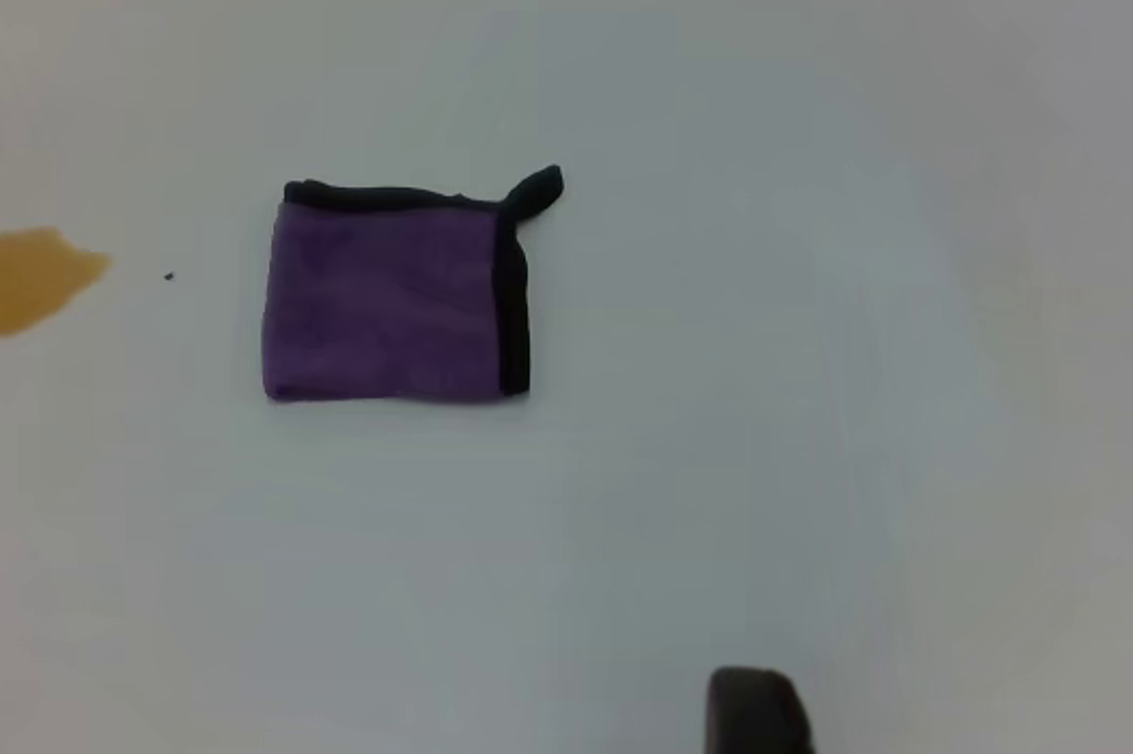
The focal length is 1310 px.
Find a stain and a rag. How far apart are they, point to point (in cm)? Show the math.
Stain: pixel (16, 281), depth: about 58.9 cm
Rag: pixel (397, 298), depth: about 57.0 cm
Offset in the image plane: about 17.2 cm
Depth offset = 58.9 - 57.0 = 1.9 cm
Straight-line distance = sqrt(offset in the image plane^2 + depth offset^2) = sqrt(17.2^2 + 1.9^2) = 17.3 cm
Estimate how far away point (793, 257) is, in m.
0.596
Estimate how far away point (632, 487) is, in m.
0.532
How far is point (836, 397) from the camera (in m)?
0.555
